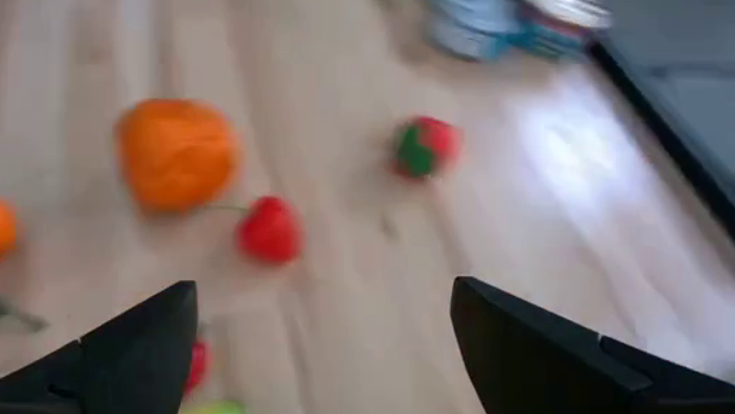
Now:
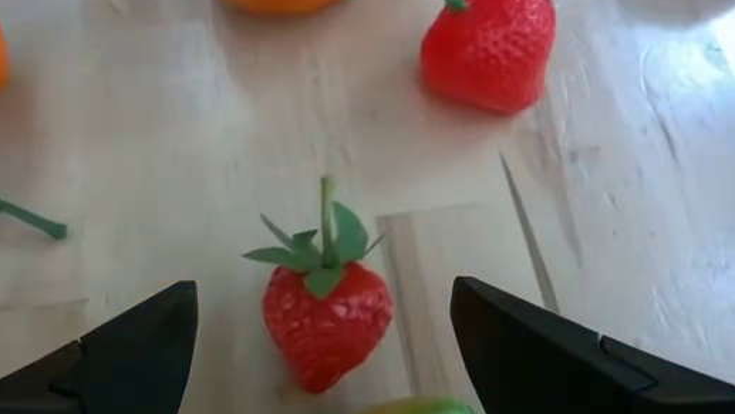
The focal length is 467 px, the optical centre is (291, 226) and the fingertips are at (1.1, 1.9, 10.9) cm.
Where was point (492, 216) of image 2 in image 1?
[269, 315]
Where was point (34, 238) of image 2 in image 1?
[25, 329]
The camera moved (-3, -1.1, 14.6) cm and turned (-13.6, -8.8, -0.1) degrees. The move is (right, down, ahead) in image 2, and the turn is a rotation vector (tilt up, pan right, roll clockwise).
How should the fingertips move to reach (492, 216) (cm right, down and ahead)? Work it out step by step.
Same point in image 1: (269, 315)
Lens distortion: small
With the camera's turn undone = (269, 315) rotated by (13.6, 8.8, 0.1) degrees = (341, 203)
Shift in x = 341 - 492 = -151 px
Pixels from centre = 341 - 291 = 50 px
Depth = (focal length · move right - pixels from centre · move ahead) / shift = (467 · (-3) - 50 · 14.6) / (-151) = (-1401 - 730) / (-151) = -2131 / (-151) = 14.1 cm
Right of the camera = (x - centre x) · depth / focal length = (492 - 291) · 14.1 / 467 = 6.1 cm
Down from the camera = (y - centre y) · depth / focal length = (216 - 226) · 14.1 / 467 = -0.3 cm
Offset = (right, down, depth) - fingertips = (6.1, -0.3, 14.1) - (1.1, 1.9, 10.9) = (5.0, -2.2, 3.2) cm
Is that point where the fingertips would close? no
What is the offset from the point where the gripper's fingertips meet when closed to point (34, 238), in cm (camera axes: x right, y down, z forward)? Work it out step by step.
Same point in image 1: (25, 329)
Lens distortion: small
With the camera's turn undone = (25, 329) rotated by (13.6, 8.8, 0.1) degrees = (118, 213)
Shift in x = 118 - 34 = 84 px
Pixels from centre = 118 - 291 = -173 px
Depth = (focal length · move right - pixels from centre · move ahead) / shift = (467 · (-3) - (-173) · 14.6) / 84 = (-1401 - (-2525.8)) / 84 = 1124.8 / 84 = 13.4 cm
Right of the camera = (x - centre x) · depth / focal length = (34 - 291) · 13.4 / 467 = -7.4 cm
Down from the camera = (y - centre y) · depth / focal length = (238 - 226) · 13.4 / 467 = 0.3 cm
Offset = (right, down, depth) - fingertips = (-7.4, 0.3, 13.4) - (1.1, 1.9, 10.9) = (-8.5, -1.6, 2.5) cm
Is that point where the fingertips would close? no
